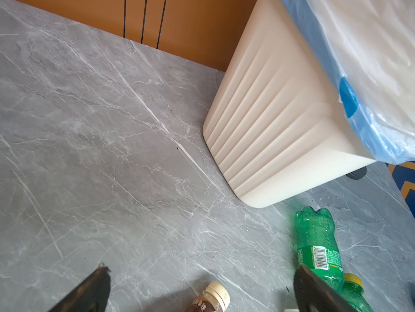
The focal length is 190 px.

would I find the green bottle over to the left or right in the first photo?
right
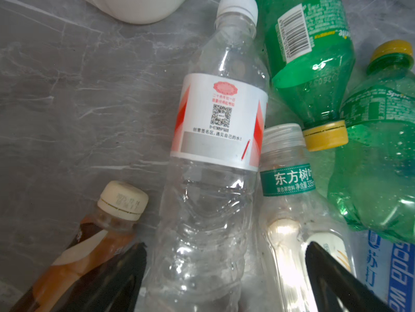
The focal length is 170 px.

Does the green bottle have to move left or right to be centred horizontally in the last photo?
left
